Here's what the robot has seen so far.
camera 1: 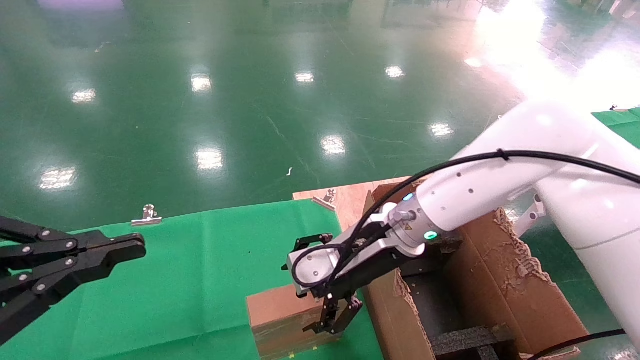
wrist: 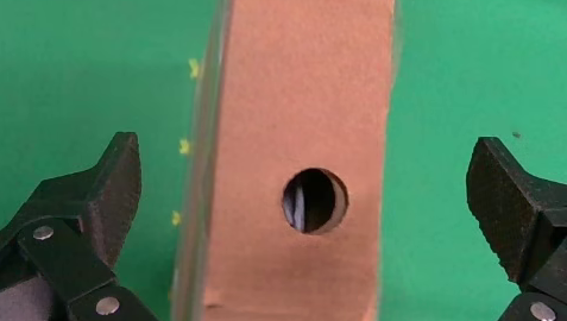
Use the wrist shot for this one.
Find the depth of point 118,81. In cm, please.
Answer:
40.3 centimetres
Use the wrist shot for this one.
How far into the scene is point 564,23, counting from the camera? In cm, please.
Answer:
46.3 centimetres
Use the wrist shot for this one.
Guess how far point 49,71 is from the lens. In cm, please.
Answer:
39.7 centimetres
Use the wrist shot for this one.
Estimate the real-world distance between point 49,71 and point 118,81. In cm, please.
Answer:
5.3 centimetres
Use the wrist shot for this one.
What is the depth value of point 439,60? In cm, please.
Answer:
44.7 centimetres
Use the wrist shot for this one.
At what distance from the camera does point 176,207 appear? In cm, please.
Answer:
40.1 centimetres
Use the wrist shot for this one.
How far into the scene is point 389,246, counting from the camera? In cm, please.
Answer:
42.7 centimetres
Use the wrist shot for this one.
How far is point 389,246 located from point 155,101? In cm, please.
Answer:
22.0 centimetres
